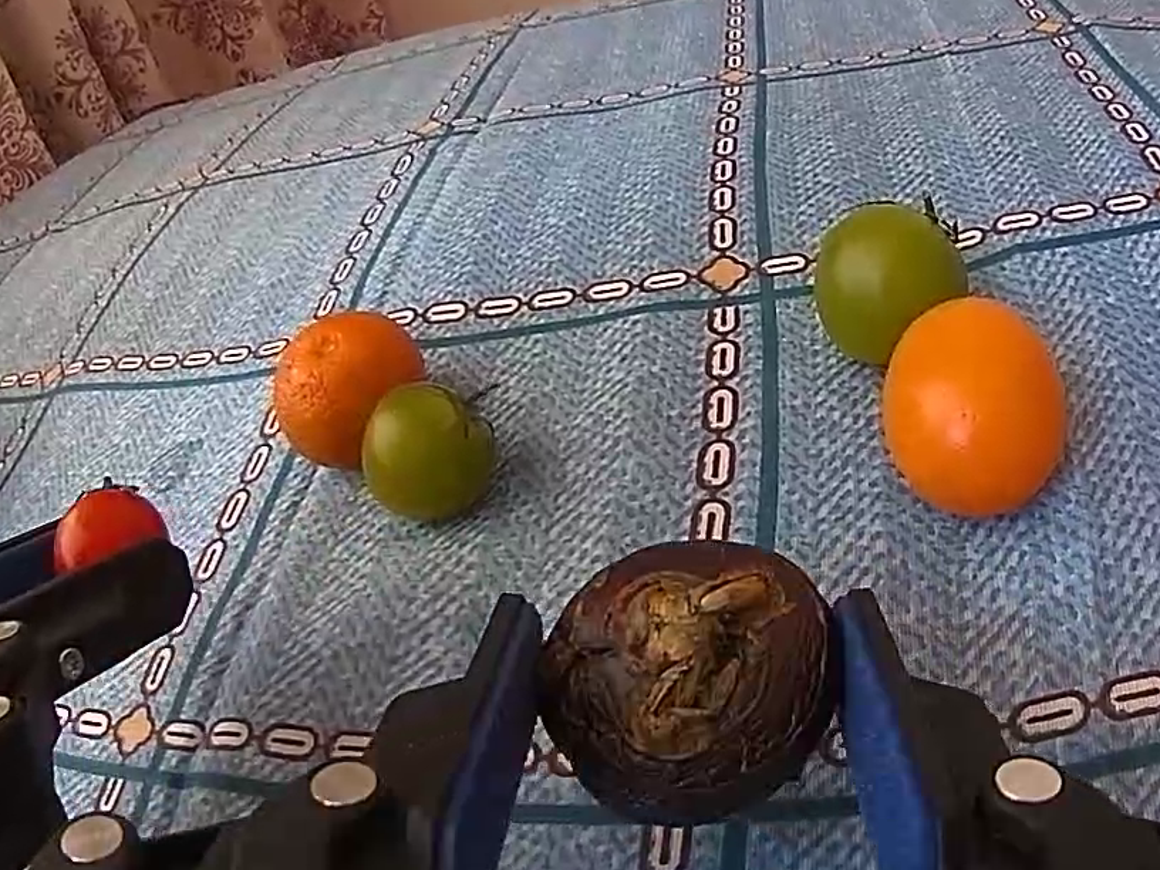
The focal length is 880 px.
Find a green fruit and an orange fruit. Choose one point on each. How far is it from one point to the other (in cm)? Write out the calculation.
Green fruit: at (887, 266), depth ≈ 17.8 cm
Orange fruit: at (974, 394), depth ≈ 14.7 cm
Difference across the image ≈ 2.8 cm
Depth difference = 17.8 - 14.7 = 3.1 cm
Distance = √(difference across the image² + depth difference²) = √(2.8² + 3.1²) = 4.2 cm
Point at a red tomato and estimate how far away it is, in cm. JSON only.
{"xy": [105, 522], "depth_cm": 14.2}
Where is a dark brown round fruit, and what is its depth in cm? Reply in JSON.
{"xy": [690, 670], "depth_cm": 10.1}
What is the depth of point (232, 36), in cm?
70.6
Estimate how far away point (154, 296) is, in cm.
28.7
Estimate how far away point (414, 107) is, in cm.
36.7
